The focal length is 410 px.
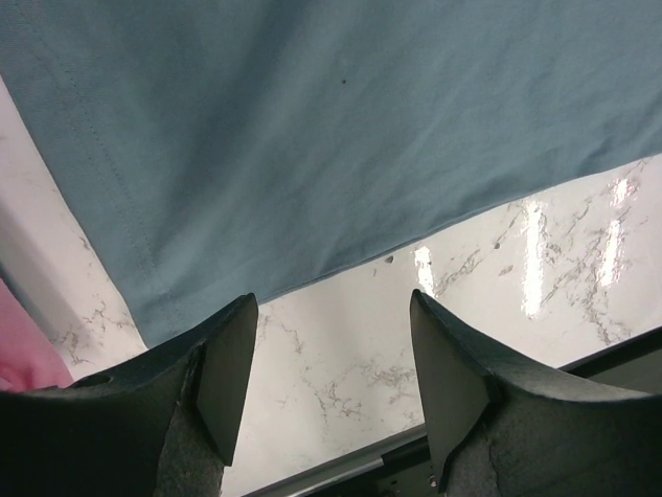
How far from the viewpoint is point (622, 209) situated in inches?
10.46

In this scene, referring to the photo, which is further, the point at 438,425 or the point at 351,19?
the point at 351,19

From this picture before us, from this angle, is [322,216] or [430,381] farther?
[322,216]

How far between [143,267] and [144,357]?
0.12 meters

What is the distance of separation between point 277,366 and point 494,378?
209 mm

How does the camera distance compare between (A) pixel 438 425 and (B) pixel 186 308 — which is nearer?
(A) pixel 438 425

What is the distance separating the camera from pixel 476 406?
0.259 feet

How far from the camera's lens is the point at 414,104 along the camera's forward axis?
19.2 cm

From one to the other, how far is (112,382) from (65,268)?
153 millimetres

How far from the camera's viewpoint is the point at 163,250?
0.20 metres

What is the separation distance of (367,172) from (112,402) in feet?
0.55

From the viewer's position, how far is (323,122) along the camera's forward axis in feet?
0.61

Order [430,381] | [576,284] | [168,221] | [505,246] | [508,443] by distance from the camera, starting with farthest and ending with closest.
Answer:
[576,284]
[505,246]
[168,221]
[430,381]
[508,443]

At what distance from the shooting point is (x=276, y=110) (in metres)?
0.18

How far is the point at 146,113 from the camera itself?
0.552 ft

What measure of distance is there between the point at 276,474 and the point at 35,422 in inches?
13.13

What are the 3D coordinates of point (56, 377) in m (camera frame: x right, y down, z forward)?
(-0.126, 0.059, 0.187)

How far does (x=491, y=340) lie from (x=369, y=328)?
17.2cm

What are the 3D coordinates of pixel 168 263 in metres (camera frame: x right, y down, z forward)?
(-0.081, 0.007, 0.205)

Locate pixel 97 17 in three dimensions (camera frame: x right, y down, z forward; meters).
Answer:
(-0.084, -0.084, 0.148)

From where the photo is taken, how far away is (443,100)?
7.65 inches

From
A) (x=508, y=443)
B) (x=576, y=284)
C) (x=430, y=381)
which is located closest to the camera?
(x=508, y=443)

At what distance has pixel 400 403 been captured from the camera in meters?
0.32
